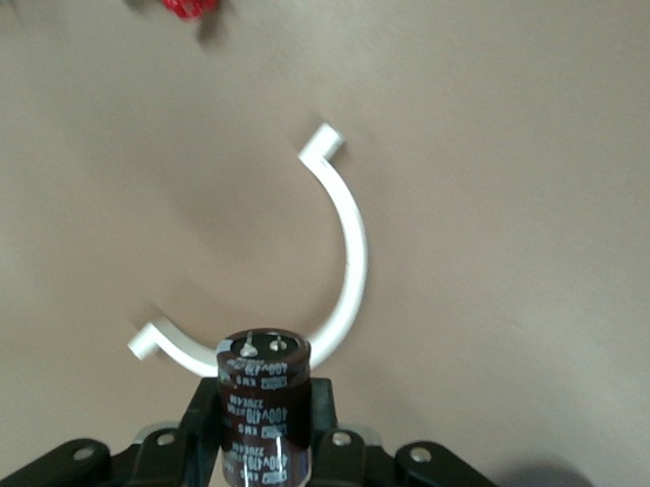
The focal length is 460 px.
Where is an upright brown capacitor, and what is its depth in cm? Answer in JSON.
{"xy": [262, 384], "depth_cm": 12.9}
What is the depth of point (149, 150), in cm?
30.9
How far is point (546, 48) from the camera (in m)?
0.248
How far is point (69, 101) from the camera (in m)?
0.317
